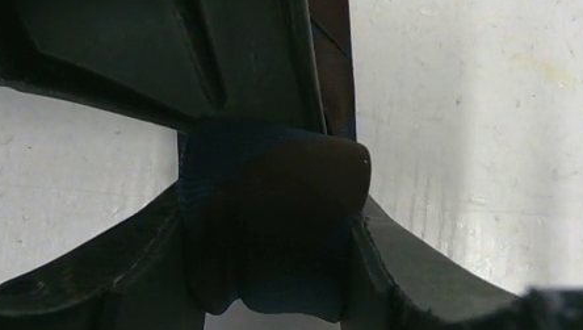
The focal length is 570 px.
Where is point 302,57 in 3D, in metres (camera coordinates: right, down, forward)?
(0.002, -0.022, 0.115)

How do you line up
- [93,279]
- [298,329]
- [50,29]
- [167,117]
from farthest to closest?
[298,329] > [167,117] > [50,29] > [93,279]

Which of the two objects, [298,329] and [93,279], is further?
[298,329]

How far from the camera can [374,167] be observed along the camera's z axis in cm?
16.9

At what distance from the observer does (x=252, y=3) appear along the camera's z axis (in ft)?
0.349

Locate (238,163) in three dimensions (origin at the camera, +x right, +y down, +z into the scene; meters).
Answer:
(-0.011, 0.000, 0.116)

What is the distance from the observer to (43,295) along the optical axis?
7.0cm

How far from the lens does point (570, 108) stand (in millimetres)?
173

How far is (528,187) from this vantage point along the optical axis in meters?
0.170

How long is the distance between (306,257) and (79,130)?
85 millimetres

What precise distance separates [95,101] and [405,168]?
92 mm

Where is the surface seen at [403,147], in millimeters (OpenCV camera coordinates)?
(33, -5, 170)

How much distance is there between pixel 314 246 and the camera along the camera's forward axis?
118 millimetres

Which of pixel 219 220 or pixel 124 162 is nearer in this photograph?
pixel 219 220

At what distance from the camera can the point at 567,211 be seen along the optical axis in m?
0.170

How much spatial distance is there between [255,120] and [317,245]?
0.098ft

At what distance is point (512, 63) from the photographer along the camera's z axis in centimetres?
17.4

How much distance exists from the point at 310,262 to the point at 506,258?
7.6 cm

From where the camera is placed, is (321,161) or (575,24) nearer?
(321,161)

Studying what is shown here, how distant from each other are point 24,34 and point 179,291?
0.056 meters

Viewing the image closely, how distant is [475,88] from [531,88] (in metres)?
0.017

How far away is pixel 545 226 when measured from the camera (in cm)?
16.9

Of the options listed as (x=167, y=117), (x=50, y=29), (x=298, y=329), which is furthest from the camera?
(x=298, y=329)
